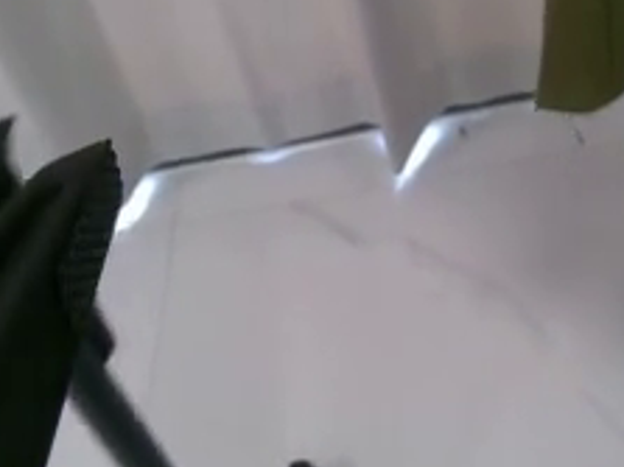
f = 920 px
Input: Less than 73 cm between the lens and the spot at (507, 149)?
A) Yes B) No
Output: B)
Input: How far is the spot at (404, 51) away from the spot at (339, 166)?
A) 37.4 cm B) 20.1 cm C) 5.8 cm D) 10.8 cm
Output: B)
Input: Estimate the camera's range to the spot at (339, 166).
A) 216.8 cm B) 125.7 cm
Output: B)
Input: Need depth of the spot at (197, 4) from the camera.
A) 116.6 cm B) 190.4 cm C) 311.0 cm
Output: A)
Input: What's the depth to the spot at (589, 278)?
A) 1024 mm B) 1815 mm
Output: A)
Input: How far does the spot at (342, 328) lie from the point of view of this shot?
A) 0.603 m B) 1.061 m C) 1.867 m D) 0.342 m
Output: B)
